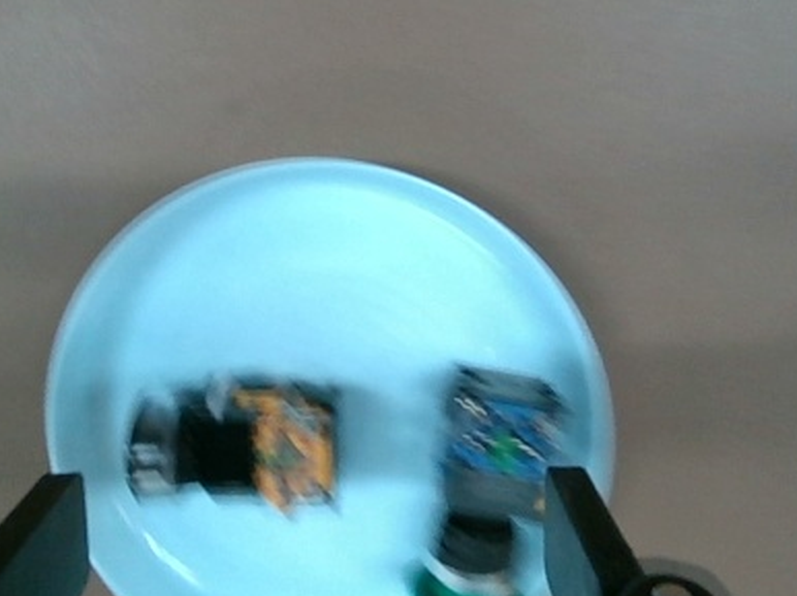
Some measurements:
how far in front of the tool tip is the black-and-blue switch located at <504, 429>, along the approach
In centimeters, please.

Still 8 centimeters.

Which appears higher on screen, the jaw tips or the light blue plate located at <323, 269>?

The light blue plate located at <323, 269> is higher in the image.

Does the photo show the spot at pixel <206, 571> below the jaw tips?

Yes.

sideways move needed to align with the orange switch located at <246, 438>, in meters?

For the orange switch located at <246, 438>: 0.03 meters to the left.

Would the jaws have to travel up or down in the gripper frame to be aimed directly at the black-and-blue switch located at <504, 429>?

To aim directly at the black-and-blue switch located at <504, 429>, the end effector must shift, in its own frame, down.

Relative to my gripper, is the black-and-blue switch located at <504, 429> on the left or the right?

I'd say right.

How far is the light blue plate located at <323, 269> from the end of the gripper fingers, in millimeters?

That's about 112 millimeters.

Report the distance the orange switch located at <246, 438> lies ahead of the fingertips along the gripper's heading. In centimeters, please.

Something like 8 centimeters.

